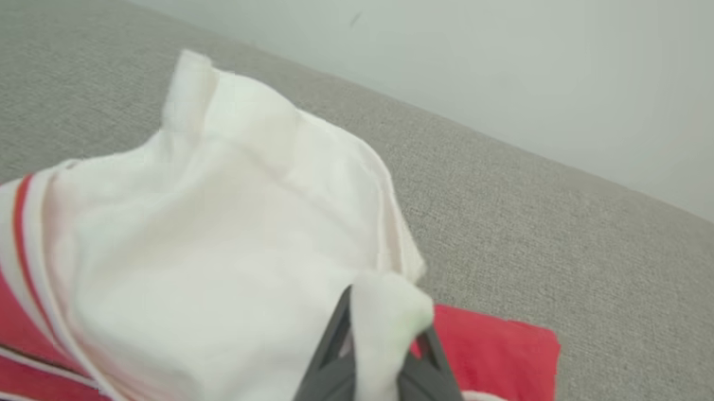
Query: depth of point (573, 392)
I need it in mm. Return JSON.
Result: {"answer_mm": 196}
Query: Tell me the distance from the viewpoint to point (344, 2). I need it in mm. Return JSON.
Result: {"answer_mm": 543}
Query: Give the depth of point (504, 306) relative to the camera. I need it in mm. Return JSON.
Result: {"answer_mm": 224}
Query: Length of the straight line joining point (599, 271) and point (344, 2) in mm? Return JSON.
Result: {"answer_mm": 416}
